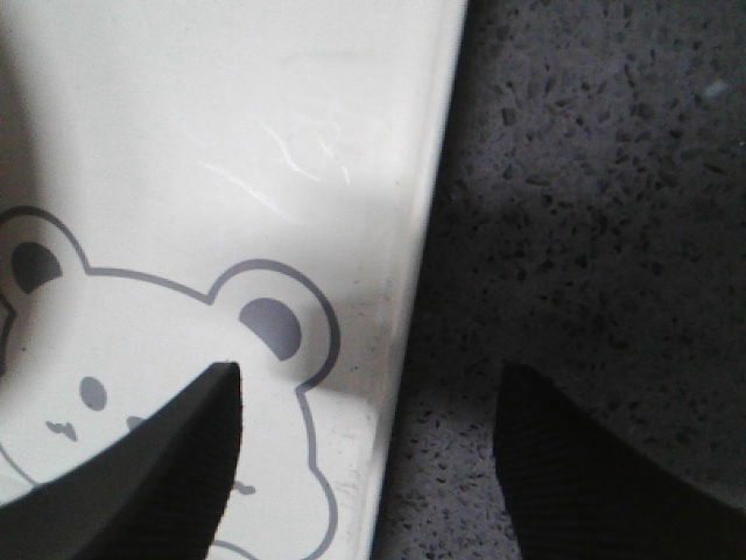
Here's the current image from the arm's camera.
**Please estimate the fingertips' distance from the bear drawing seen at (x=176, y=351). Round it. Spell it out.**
six centimetres

